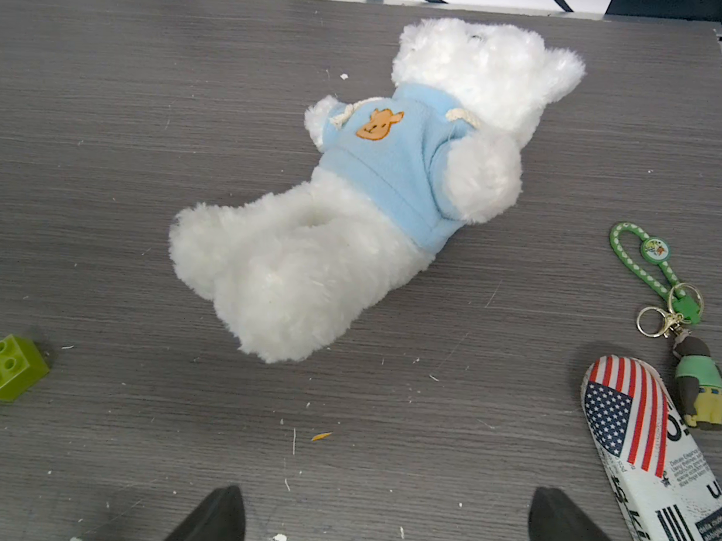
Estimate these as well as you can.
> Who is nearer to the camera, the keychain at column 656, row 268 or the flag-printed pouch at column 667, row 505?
flag-printed pouch
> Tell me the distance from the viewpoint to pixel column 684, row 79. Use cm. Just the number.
39.4
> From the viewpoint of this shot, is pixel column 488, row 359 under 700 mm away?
Yes.
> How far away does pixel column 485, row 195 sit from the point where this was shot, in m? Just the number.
0.211
